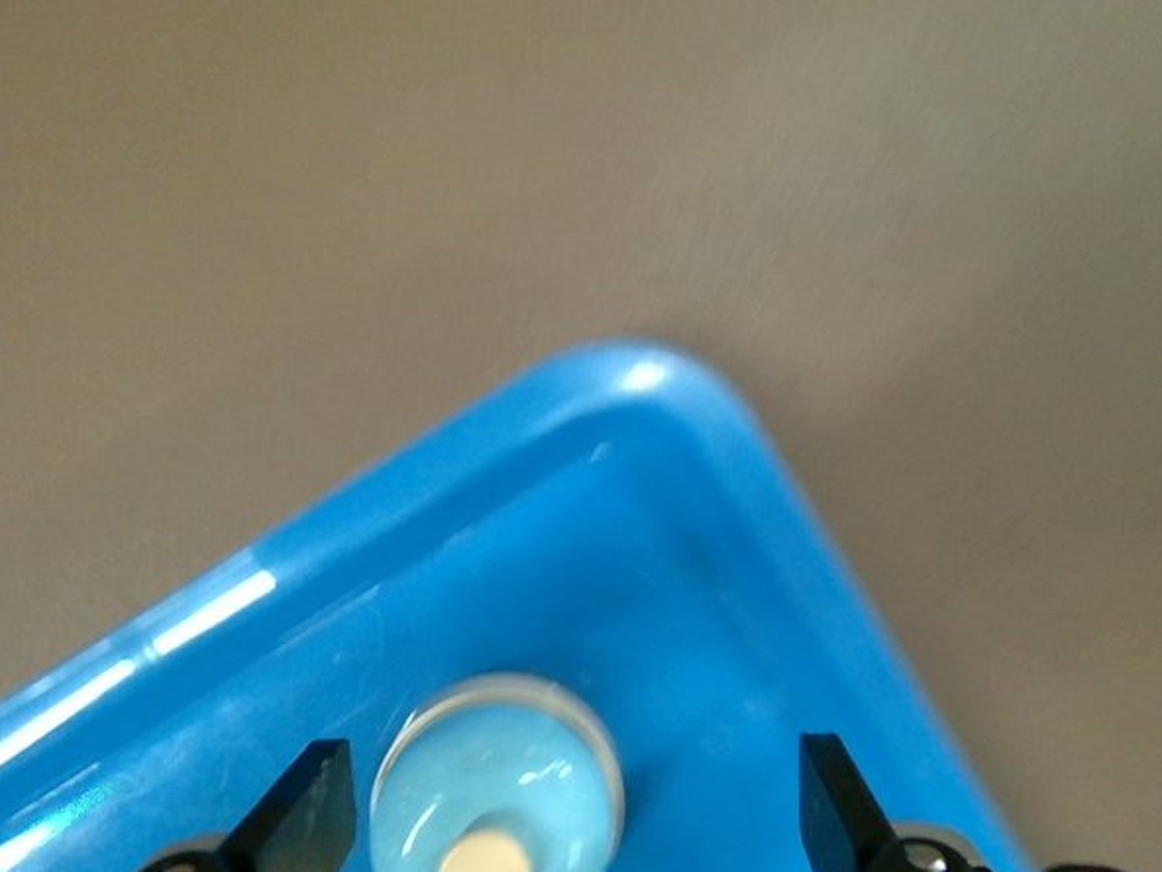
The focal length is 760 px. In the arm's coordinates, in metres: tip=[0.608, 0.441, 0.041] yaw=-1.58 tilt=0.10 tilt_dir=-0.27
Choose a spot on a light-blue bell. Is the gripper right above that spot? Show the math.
Light-blue bell: at (493, 794)
Spot straight below the gripper: (578, 727)
Gap right in the image ≈ -0.018 m
Gap up in the image ≈ -0.009 m
Image right, in the arm's axes = (cos(yaw), sin(yaw)) = (cos(-1.58), sin(-1.58)) = (-0.009, -1.000)
Image up, in the arm's axes = (-sin(yaw), cos(yaw)) = (1.000, -0.009)
Move = gap right × image right + gap up × image up = -0.018 × (-0.009, -1.000) + (-0.009) × (1.000, -0.009) = (-0.009, 0.018) m
Goal = tip + move = (0.608, 0.441) + (-0.009, 0.018) = (0.599, 0.459) m
Length of the move = √((-0.009)² + 0.018²) = 0.02012 m
Lined up (within 0.02 m)? 0.02012 ≥ 0.02, so no
